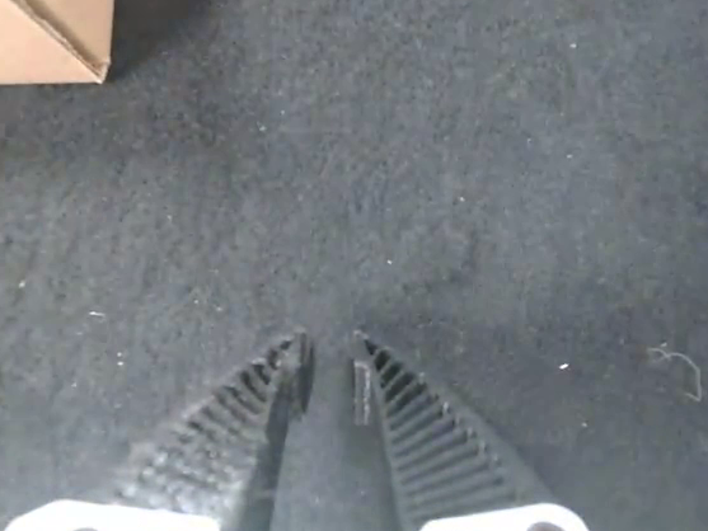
depth to the point at <6, 174>:
14 centimeters
the point at <545, 240> depth estimate:
14 centimeters
the point at <563, 430> distance to camera:
13 centimeters
depth of the point at <150, 69>:
15 centimeters
